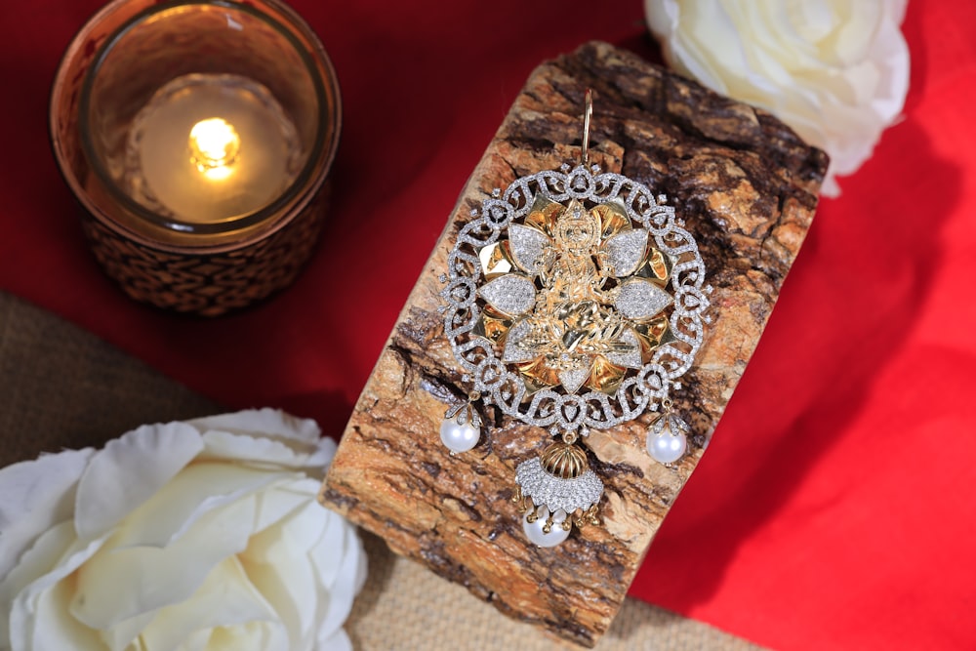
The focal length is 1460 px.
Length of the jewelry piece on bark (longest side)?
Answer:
Approx. 8.5cm
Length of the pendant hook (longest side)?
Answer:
Approx. 1.4cm
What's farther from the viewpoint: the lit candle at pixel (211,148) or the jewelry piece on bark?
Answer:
The lit candle
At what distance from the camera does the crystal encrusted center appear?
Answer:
Approx. 27.4cm
